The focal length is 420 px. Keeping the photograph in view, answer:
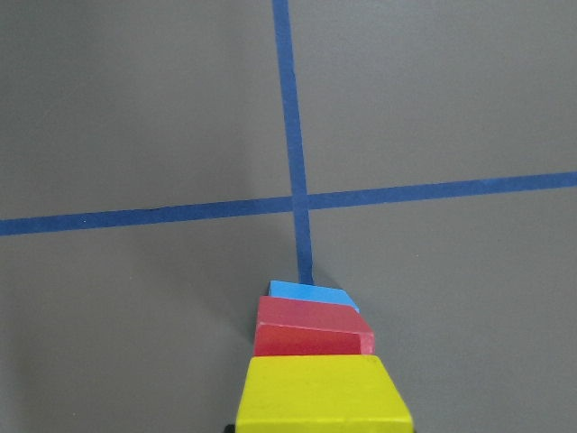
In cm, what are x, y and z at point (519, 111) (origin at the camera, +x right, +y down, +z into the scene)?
(15.3, -7.1, 27.6)

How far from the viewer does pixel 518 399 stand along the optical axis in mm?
286

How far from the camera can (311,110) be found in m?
0.269

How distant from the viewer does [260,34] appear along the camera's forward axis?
0.265m

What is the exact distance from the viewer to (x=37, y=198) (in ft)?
0.863

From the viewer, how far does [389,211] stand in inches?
10.83

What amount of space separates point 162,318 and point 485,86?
0.852 feet

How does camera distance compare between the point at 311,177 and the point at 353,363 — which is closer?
the point at 353,363

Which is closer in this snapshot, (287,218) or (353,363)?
(353,363)

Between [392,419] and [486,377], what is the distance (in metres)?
0.190

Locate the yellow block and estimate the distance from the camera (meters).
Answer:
[319, 393], 0.143 meters

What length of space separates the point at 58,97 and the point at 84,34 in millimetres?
42

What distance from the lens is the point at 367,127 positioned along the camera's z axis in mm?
272

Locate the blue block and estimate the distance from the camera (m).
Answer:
(310, 293), 0.251 m

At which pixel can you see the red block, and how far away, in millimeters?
(310, 327), 193 millimeters

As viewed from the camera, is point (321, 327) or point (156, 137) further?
point (156, 137)

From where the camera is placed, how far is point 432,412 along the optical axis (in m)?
0.283

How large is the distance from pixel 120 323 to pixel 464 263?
0.753 feet

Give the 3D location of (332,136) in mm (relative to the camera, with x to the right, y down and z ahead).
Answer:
(28, -53, 271)

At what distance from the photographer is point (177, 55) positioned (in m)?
0.263
